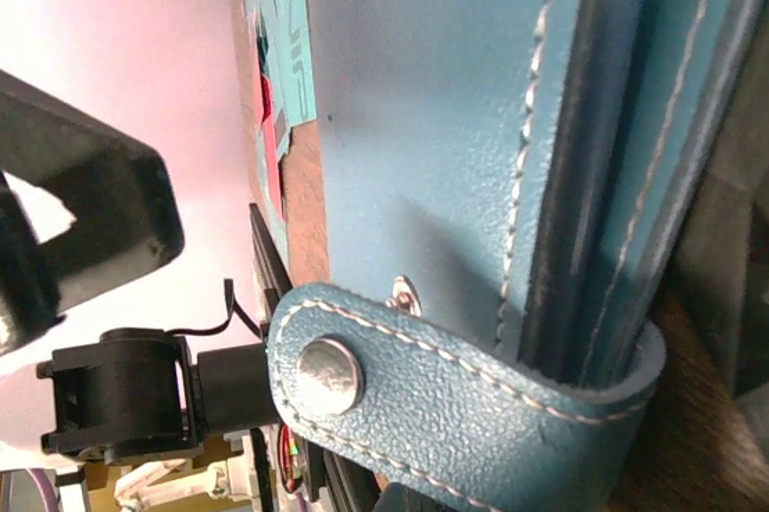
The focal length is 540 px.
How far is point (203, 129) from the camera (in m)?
0.595
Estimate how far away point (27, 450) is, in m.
0.320
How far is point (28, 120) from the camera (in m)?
0.067
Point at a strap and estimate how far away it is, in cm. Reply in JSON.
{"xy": [515, 450], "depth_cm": 5.8}
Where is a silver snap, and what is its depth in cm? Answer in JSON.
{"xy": [329, 375], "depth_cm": 6.7}
